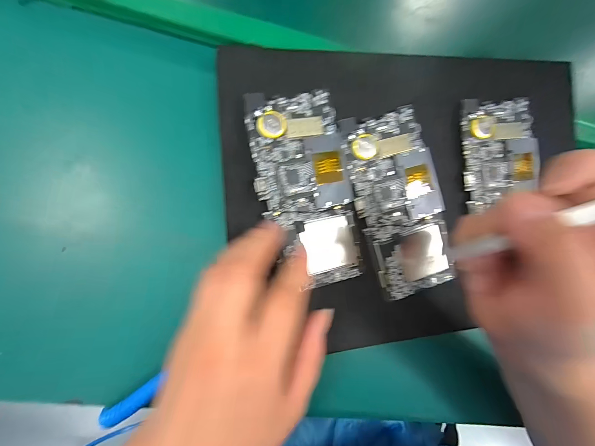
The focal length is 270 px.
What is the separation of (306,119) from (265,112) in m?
0.032

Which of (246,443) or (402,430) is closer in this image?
(246,443)

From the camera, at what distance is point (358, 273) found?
22.1cm

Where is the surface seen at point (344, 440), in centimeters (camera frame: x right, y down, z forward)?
(4.6, 21.4, 26.2)

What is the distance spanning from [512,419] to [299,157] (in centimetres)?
28.4

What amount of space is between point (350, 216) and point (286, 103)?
0.104 m

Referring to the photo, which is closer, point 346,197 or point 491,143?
point 346,197

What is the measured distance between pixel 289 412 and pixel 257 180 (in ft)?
0.499

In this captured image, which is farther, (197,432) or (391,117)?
(391,117)

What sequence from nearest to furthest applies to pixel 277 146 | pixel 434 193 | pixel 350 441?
1. pixel 277 146
2. pixel 434 193
3. pixel 350 441

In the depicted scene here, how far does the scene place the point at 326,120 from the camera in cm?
22.0

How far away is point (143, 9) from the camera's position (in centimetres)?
20.7

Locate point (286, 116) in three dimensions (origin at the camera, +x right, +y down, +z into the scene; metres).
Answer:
(-0.009, -0.084, 0.209)

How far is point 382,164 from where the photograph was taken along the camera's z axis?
0.740ft

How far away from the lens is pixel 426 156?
229mm

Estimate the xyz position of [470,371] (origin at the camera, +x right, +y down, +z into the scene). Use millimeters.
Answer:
(157, 135, 241)

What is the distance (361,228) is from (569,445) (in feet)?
0.665

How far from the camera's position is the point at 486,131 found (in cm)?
24.0

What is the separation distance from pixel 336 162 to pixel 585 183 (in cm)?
14.2

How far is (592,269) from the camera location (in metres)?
0.117

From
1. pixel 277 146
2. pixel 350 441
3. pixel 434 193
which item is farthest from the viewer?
pixel 350 441

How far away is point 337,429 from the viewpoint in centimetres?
26.5

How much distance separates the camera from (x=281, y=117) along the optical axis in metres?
0.207
